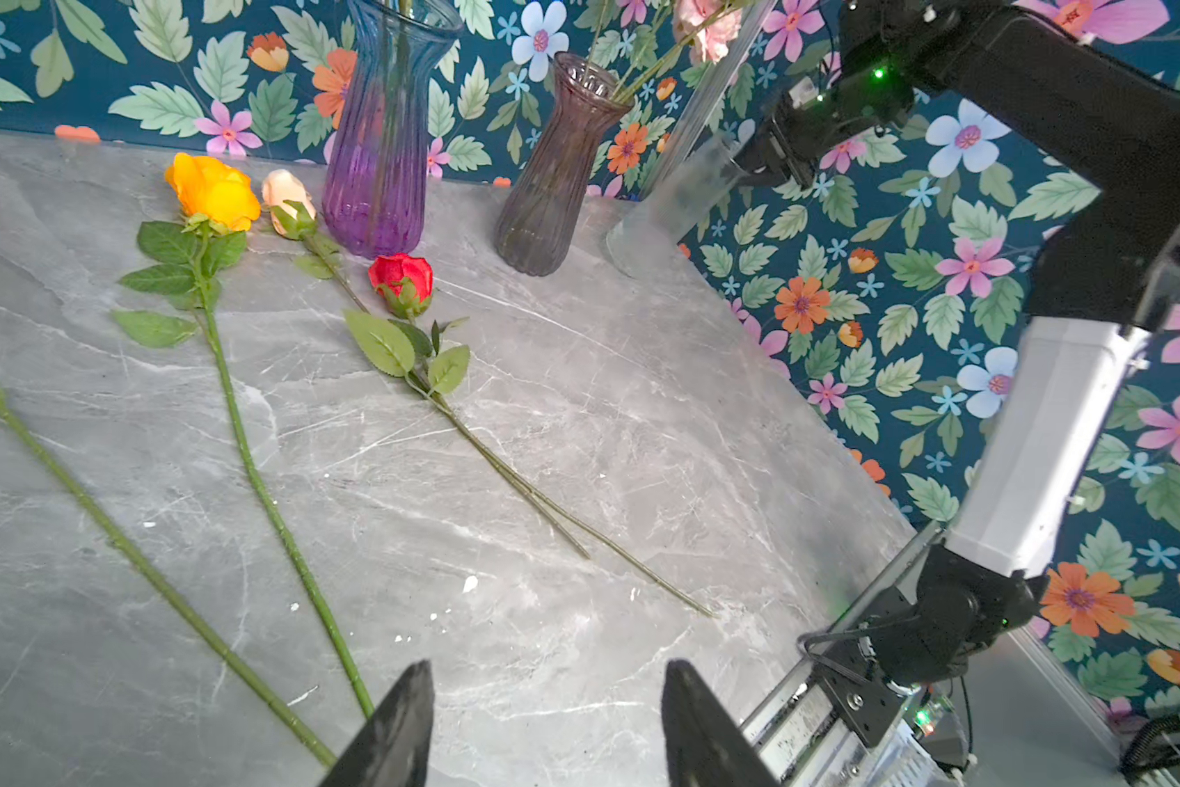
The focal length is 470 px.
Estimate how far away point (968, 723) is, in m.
0.486
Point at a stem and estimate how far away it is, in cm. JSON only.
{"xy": [113, 531], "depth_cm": 29.0}
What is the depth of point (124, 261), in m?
0.401
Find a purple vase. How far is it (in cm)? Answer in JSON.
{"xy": [378, 161], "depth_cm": 45.1}
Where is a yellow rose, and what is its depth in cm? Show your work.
Position in the image: (211, 186)
Endpoints: (205, 215), (223, 163)
Span in pixels = sqrt((223 - 205)^2 + (215 - 163)^2) = 55 px
True span ≈ 5.1 cm
Distance = focal length * true span / span in pixels = 470 * 5.1 / 55 = 43.6 cm
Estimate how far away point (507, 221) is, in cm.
60.2
